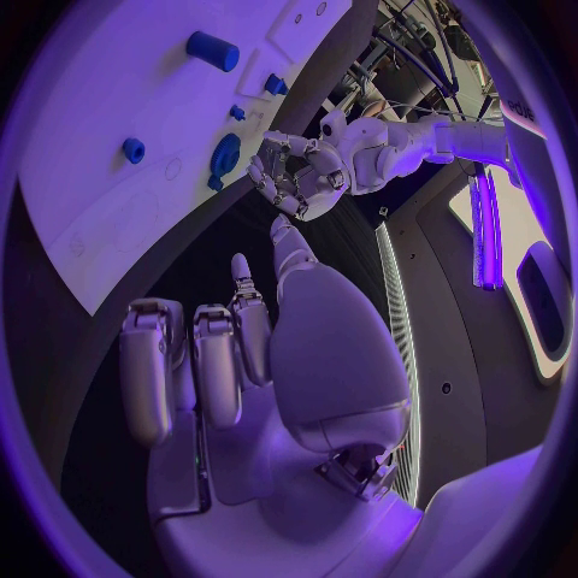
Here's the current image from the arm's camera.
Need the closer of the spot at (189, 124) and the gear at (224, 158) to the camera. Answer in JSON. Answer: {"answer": "spot at (189, 124)"}
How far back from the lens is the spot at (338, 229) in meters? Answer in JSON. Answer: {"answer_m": 1.521}
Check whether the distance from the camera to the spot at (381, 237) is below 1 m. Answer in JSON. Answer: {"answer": false}
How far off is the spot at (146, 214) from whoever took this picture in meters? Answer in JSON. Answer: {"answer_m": 0.138}
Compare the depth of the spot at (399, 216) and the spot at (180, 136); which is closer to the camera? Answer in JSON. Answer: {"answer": "spot at (180, 136)"}
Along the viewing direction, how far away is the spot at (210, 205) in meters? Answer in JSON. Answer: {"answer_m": 0.318}
